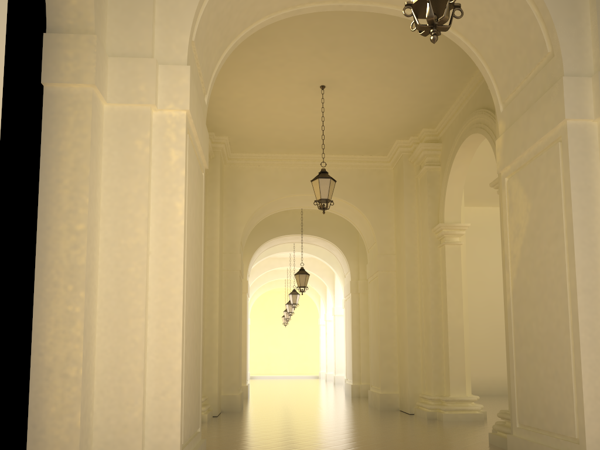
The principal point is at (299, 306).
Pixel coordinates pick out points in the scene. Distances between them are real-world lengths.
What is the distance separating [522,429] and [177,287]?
13.4 ft

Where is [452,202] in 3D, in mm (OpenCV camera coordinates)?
(3335, -2291, 11256)

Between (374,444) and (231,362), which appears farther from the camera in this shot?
(231,362)

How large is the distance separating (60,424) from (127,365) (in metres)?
0.68

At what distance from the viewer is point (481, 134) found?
32.0 feet

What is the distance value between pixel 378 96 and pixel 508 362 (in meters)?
6.17

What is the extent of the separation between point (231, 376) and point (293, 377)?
21.8 meters

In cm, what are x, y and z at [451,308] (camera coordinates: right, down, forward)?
(330, 4, 1119)

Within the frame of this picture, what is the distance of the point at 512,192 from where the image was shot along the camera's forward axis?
19.7 feet

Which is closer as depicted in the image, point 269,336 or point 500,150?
point 500,150

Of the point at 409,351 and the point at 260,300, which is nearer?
the point at 409,351

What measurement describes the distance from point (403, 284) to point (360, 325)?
5203 millimetres

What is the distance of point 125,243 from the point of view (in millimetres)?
4440

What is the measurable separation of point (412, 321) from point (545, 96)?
7459 millimetres

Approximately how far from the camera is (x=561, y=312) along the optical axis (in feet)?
16.4

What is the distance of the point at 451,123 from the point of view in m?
11.1

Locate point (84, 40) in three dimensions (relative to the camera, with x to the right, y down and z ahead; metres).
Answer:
(-1.78, -2.20, 4.24)

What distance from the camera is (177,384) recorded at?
14.6 ft

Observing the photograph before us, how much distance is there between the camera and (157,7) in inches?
188

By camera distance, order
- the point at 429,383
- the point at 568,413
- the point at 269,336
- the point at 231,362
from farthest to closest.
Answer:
the point at 269,336, the point at 231,362, the point at 429,383, the point at 568,413

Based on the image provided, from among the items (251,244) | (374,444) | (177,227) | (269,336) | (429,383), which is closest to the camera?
(177,227)

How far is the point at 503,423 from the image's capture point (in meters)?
8.07

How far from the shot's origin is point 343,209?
560 inches
